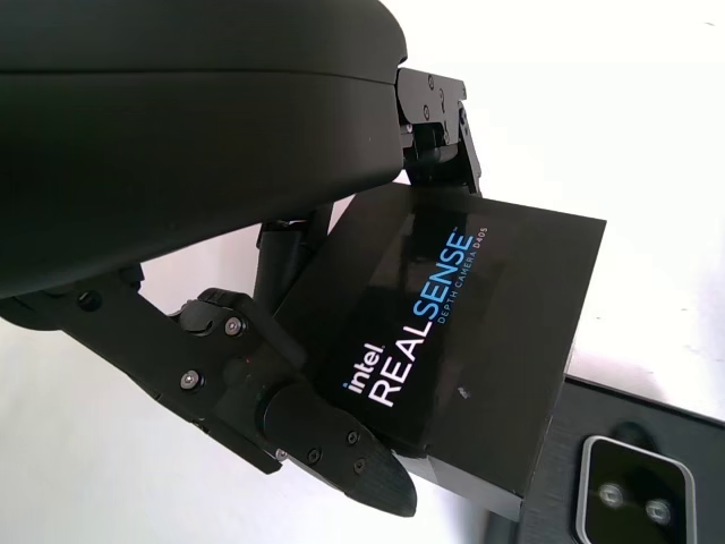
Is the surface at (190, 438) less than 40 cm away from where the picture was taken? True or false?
true
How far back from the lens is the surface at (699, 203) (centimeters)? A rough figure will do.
32 cm
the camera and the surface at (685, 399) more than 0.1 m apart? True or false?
true
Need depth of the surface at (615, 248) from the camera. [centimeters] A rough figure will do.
30 cm
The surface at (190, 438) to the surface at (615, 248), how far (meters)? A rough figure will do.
0.29 m
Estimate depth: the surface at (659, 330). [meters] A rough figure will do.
0.27 m
